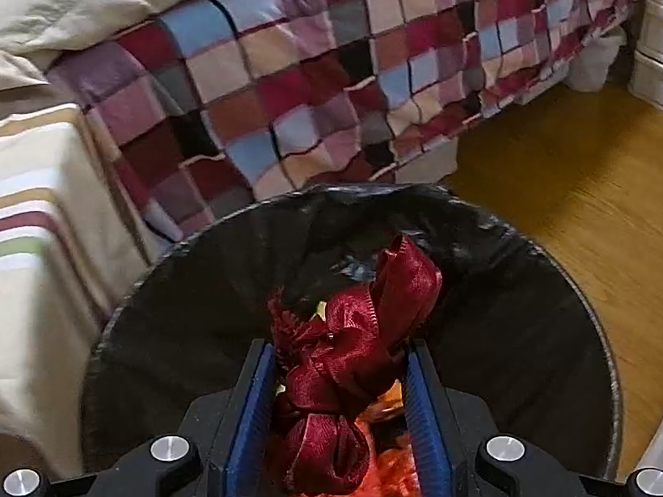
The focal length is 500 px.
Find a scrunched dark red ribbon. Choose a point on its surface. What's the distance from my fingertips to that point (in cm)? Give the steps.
Where the fingertips would meet: at (345, 369), depth ≈ 12.9 cm
Scrunched dark red ribbon: at (340, 361), depth ≈ 11.1 cm
Ahead = object depth - fingertip depth = 11.1 - 12.9 = -1.8 cm
Right of the fingertips ≈ -0.1 cm
Down from the fingertips ≈ -0.7 cm
Straight-line distance = sqrt(ahead^2 + right^2 + down^2) = sqrt((-1.8)^2 + (-0.1)^2 + (-0.7)^2) = 1.9 cm
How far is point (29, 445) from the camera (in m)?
0.137
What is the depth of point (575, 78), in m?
1.436
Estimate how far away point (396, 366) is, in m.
0.113
